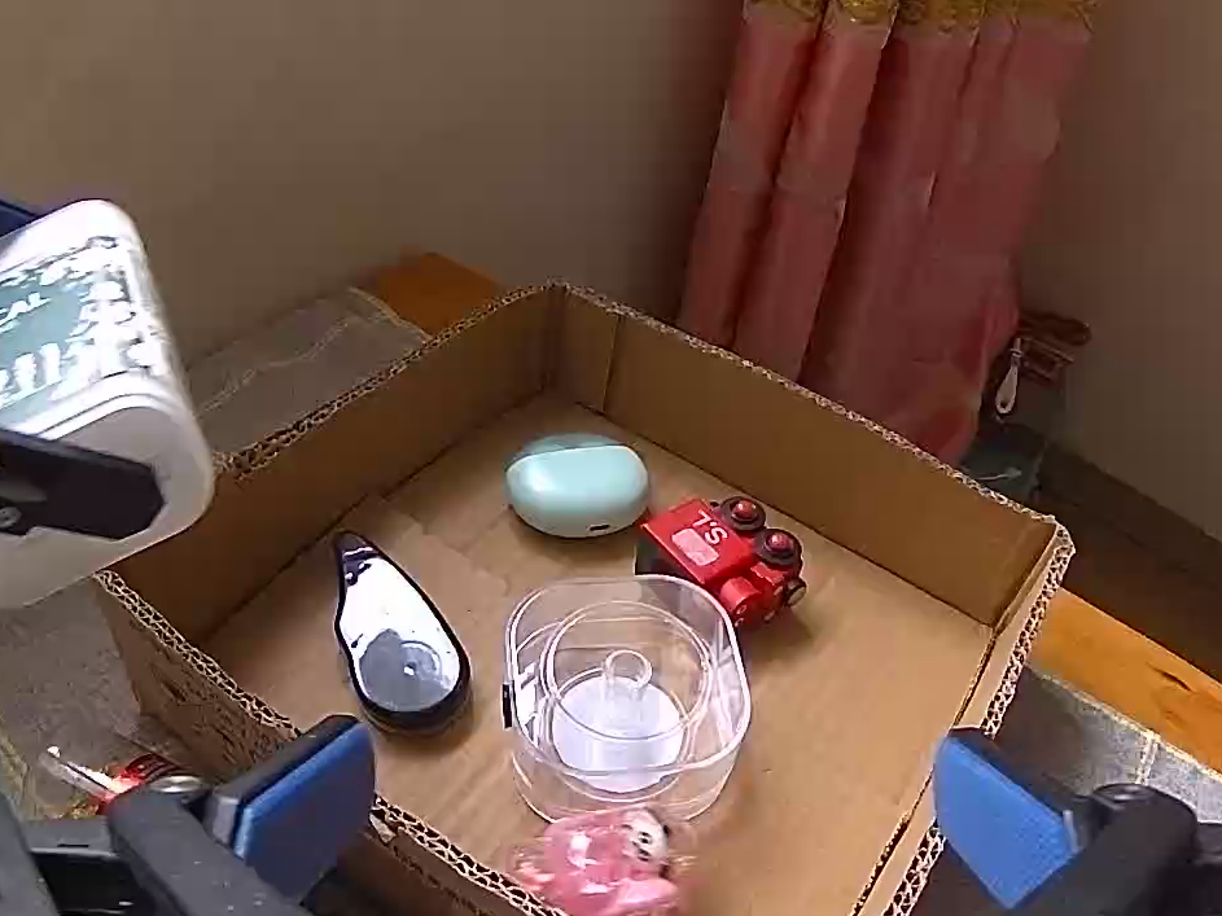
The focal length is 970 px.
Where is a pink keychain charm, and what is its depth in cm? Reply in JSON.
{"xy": [607, 862], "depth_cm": 26.9}
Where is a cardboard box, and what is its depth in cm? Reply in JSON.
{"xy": [820, 415], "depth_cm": 39.3}
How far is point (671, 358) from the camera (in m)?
0.417
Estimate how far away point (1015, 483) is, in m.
1.130
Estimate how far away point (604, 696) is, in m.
0.304
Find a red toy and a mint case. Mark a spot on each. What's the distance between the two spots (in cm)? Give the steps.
Red toy: at (723, 557), depth ≈ 35.7 cm
Mint case: at (577, 482), depth ≈ 38.4 cm
Difference in the image plane ≈ 6.3 cm
Depth difference = 38.4 − 35.7 = 2.7 cm
Straight-line distance = √(difference in the image plane² + depth difference²) = √(6.3² + 2.7²) = 6.9 cm
